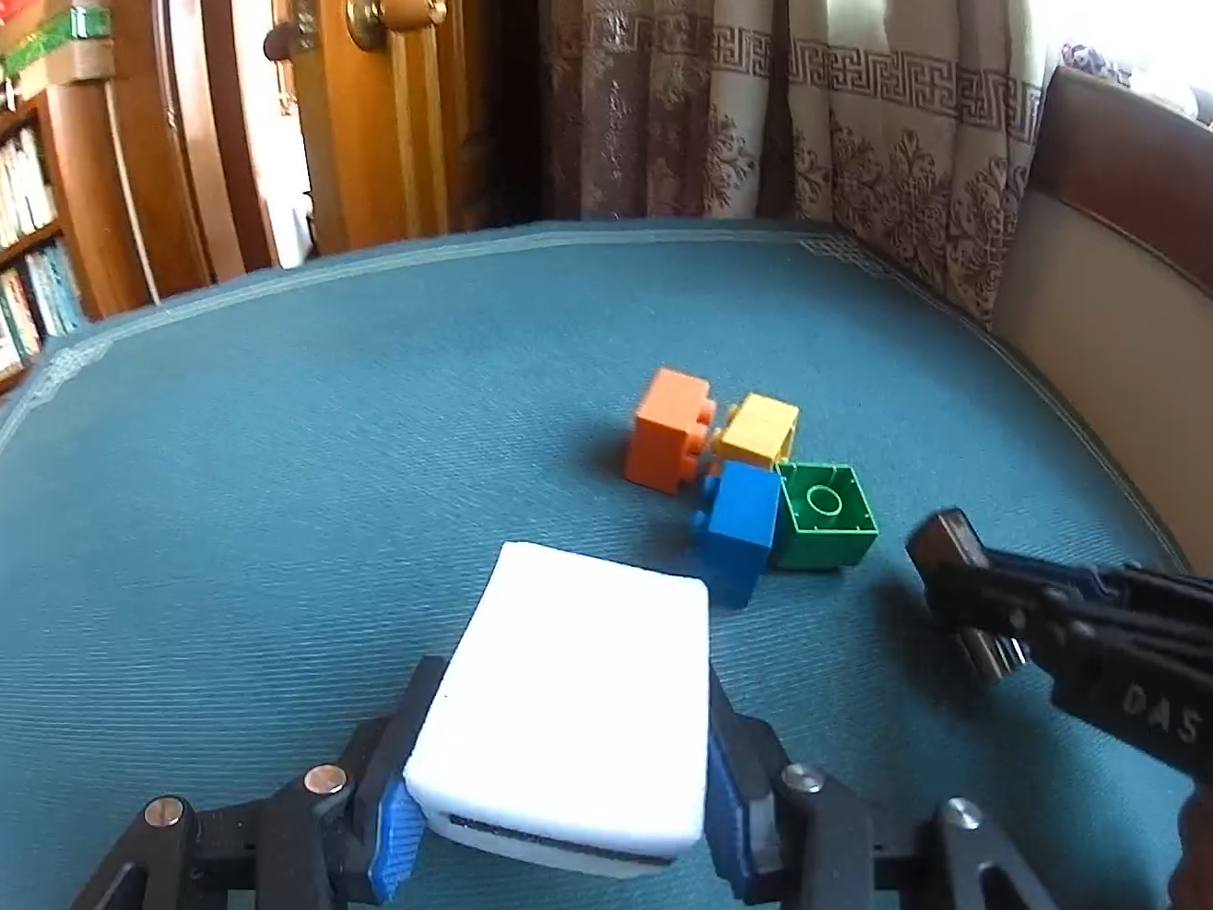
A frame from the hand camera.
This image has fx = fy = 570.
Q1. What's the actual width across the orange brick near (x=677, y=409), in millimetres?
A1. It's about 24 millimetres across.

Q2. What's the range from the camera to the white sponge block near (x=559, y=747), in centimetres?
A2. Approximately 8.3 centimetres.

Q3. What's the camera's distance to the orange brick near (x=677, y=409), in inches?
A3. About 7.2 inches from the camera.

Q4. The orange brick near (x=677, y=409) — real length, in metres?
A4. Roughly 0.042 metres.

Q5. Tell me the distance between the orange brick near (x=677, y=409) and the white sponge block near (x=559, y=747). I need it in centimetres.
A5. Close to 12.9 centimetres.

